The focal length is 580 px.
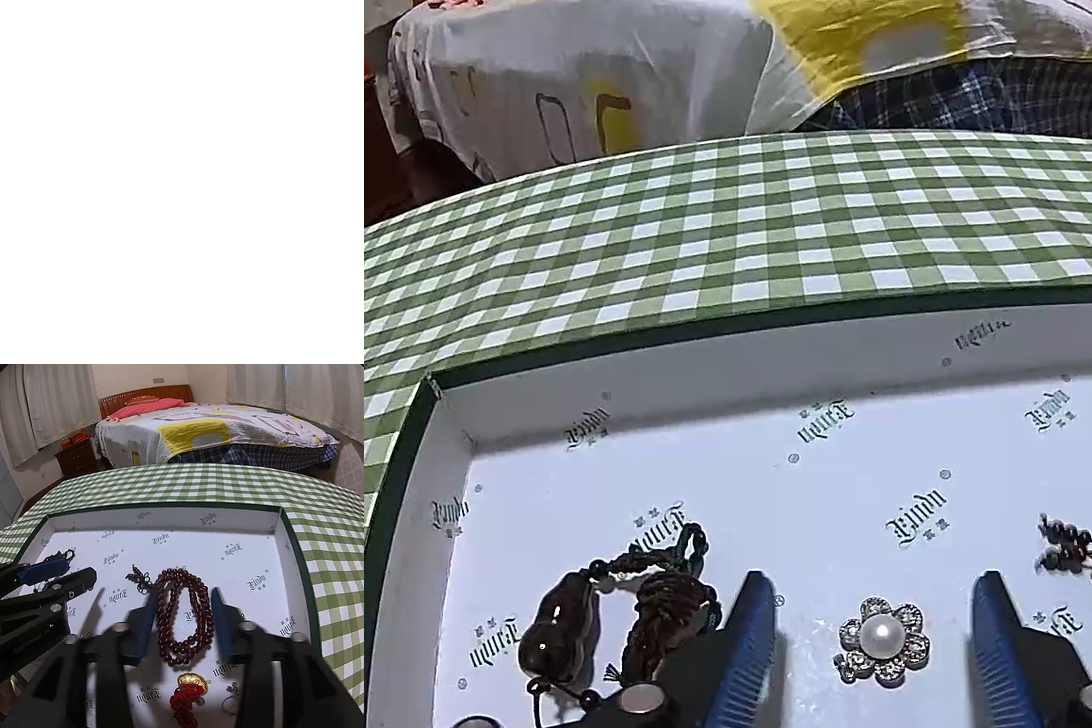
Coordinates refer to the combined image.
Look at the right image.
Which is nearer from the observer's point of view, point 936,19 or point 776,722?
point 776,722

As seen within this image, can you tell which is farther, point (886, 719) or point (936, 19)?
point (936, 19)

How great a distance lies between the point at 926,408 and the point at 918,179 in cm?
18.9

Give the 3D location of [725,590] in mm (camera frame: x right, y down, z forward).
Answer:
(-2, 57, 140)

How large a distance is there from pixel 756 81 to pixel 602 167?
0.393ft

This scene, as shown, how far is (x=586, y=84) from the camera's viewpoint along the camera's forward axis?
57.1 cm

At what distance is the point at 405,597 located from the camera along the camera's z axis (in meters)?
0.137

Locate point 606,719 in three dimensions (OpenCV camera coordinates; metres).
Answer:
(-0.021, 0.050, 0.073)

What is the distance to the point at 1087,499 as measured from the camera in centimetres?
13.7

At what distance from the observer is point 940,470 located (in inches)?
6.03

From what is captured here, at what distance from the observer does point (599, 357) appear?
0.558 ft

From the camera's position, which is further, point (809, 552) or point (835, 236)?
point (835, 236)

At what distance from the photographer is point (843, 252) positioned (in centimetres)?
25.4

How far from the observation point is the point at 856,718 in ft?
0.365

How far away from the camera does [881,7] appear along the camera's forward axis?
1.287 feet

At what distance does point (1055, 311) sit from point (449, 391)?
19.3 cm

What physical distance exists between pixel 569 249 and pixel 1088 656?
0.980 ft
